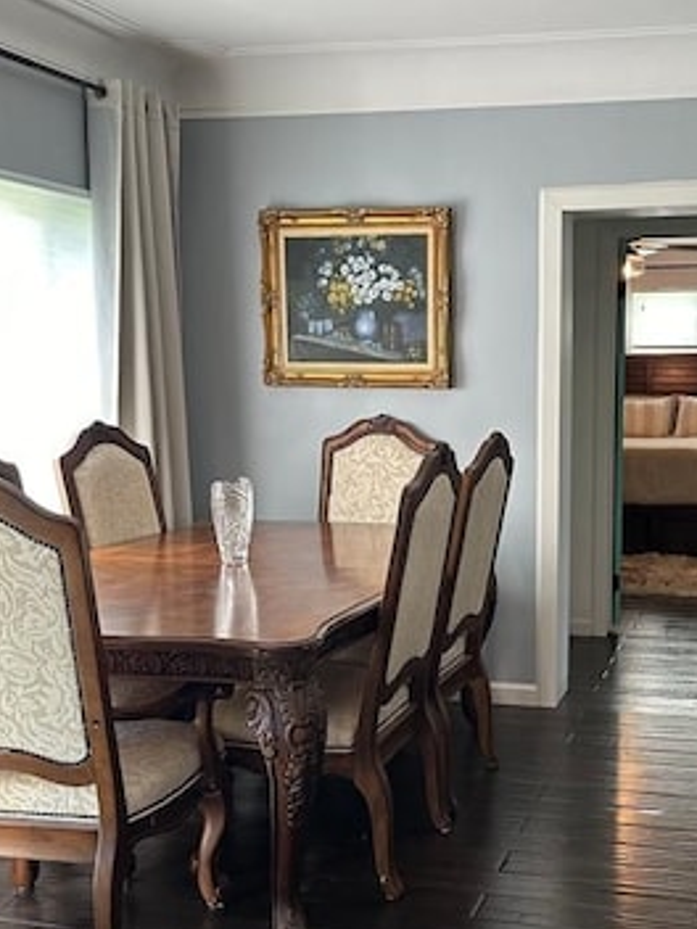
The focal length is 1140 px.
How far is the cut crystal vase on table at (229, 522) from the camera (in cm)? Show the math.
Endpoints: (232, 479), (232, 567)
Physical size: about 25.1 cm
Size in the image = 567 - 479 = 88 px
Depth = focal length * physical size / size in the image = 1140 * 25.1 / 88 = 325.2 cm
